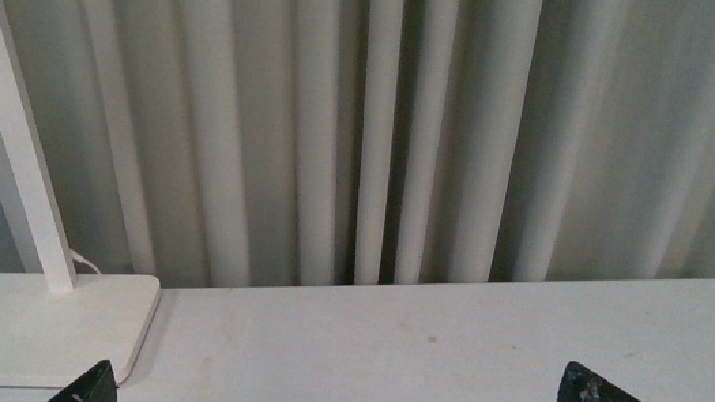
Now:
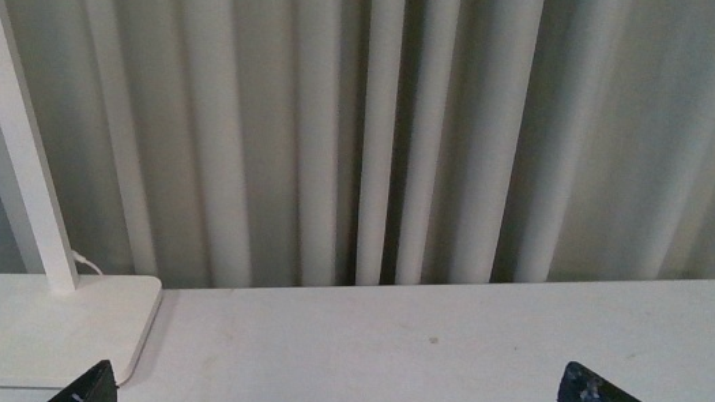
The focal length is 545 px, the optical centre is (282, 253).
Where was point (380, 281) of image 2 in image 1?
[379, 280]
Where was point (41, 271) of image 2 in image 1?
[39, 271]
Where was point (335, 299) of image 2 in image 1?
[334, 298]
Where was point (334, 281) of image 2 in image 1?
[333, 280]
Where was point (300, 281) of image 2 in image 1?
[299, 280]
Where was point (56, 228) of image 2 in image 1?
[54, 227]
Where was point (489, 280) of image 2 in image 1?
[488, 278]
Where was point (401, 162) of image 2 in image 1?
[399, 161]
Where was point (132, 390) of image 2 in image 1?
[130, 389]
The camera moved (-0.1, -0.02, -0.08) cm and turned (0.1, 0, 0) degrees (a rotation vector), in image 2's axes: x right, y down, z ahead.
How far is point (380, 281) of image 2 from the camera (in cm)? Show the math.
In image 1: (379, 280)
Lens distortion: small
Without the rotation = (379, 280) rotated by (-0.1, 0, 0) degrees = (379, 281)
Parallax in x = 379 - 380 = -1 px, too small to triangulate
Depth ≈ 65.7 cm
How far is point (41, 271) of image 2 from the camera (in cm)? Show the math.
In image 1: (39, 271)
Lens distortion: small
Without the rotation = (39, 271) rotated by (-0.1, 0, 0) degrees = (39, 272)
Parallax in x = 39 - 41 = -2 px, too small to triangulate
Depth ≈ 62.2 cm
